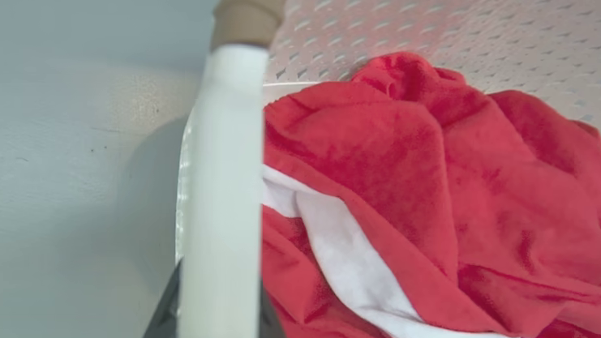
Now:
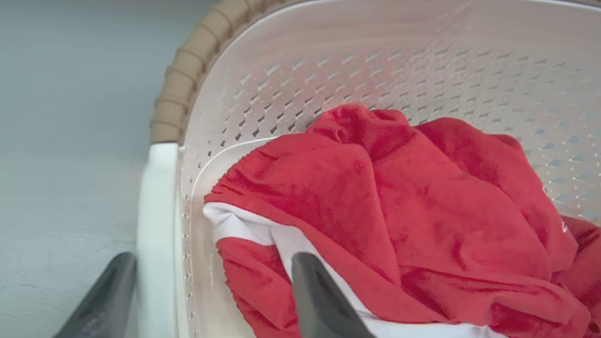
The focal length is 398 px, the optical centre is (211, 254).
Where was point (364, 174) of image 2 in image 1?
[432, 143]
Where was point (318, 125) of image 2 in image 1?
[367, 73]
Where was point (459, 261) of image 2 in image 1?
[526, 262]
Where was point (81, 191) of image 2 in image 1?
[49, 135]
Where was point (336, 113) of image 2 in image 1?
[389, 62]
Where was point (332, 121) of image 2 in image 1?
[383, 70]
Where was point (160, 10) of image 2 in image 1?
out of view
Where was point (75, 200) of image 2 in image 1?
[41, 146]
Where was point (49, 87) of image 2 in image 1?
out of view
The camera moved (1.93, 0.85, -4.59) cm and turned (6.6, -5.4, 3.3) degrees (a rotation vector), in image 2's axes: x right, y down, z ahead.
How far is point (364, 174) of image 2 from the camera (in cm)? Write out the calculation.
Same point in image 1: (432, 143)
Lens distortion: small
With the camera's turn undone = (432, 143) rotated by (-6.6, 5.4, -3.3) degrees = (471, 172)
Disparity in x = 471 - 364 = 107 px
Pixels from centre = 471 - 211 = 260 px
Depth = (focal length · move right - pixels from centre · move ahead) / disparity = (398 · 1.93 - 260 · (-4.59)) / 107 = (768.14 - (-1193.4)) / 107 = 1961.54 / 107 = 18.3 cm
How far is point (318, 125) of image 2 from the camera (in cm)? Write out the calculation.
Same point in image 1: (367, 73)
Lens distortion: small
With the camera's turn undone = (367, 73) rotated by (-6.6, 5.4, -3.3) degrees = (394, 110)
Disparity in x = 394 - 318 = 76 px
Pixels from centre = 394 - 211 = 183 px
Depth = (focal length · move right - pixels from centre · move ahead) / disparity = (398 · 1.93 - 183 · (-4.59)) / 76 = (768.14 - (-839.97)) / 76 = 1608.11 / 76 = 21.2 cm
